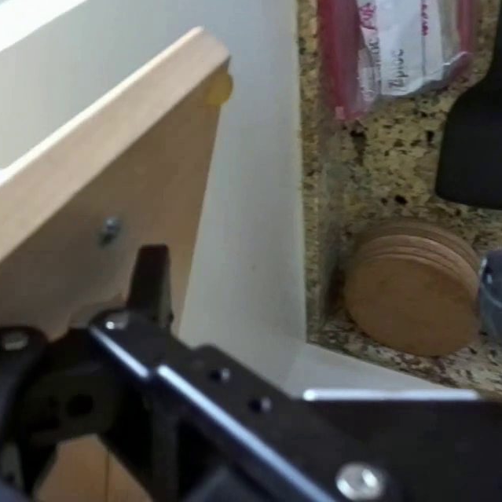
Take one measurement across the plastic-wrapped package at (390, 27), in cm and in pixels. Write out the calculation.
Real size ≈ 15.9 cm
Opposite edges: (319, 27), (474, 27)
Size in the image = 474 - 319 = 155 px
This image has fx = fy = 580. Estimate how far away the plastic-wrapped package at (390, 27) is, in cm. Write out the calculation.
Distance from the camera = focal length * real size / size in the image = 580 * 15.9 / 155 = 59.5 cm
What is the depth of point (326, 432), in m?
0.077
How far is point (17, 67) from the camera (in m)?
0.284
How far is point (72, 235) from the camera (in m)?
0.127
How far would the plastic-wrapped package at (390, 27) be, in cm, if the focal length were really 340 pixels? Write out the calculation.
Distance from the camera = focal length * real size / size in the image = 340 * 15.9 / 155 = 34.9 cm
